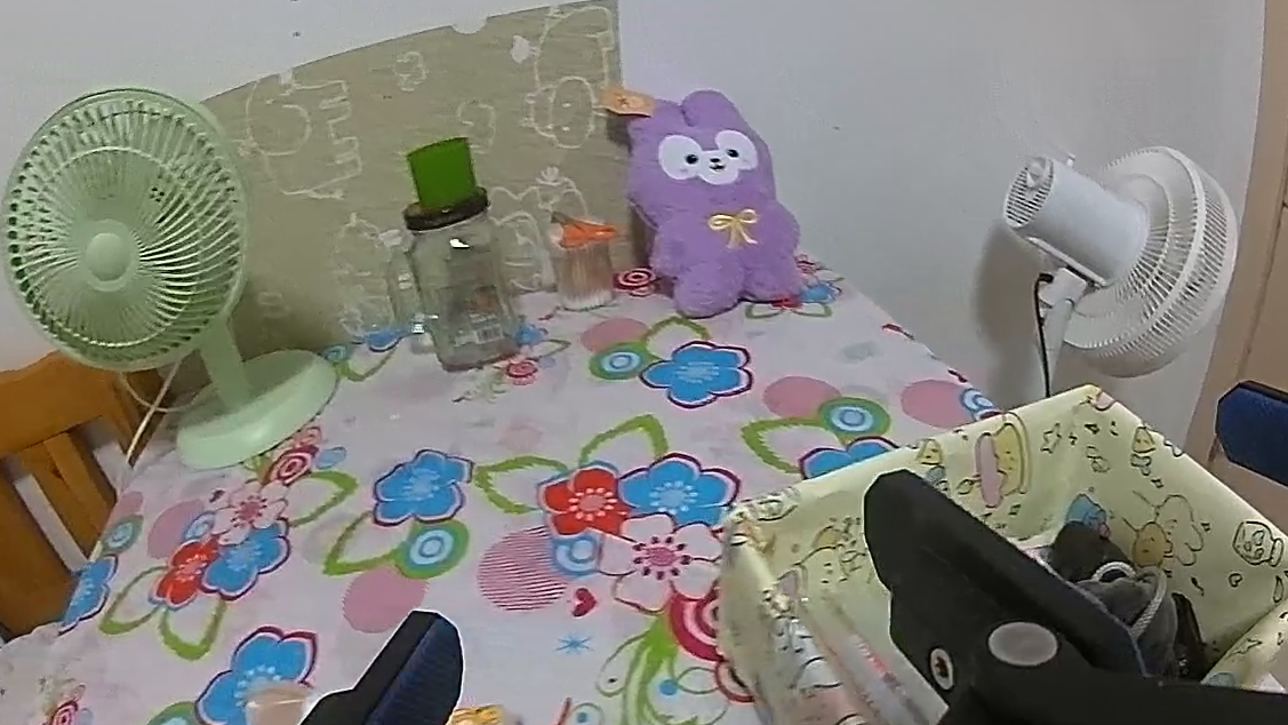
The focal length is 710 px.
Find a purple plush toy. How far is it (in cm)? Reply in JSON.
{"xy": [700, 173], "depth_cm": 59.2}
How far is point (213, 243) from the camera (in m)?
0.385
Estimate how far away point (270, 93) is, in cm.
50.4
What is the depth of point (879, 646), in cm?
24.5
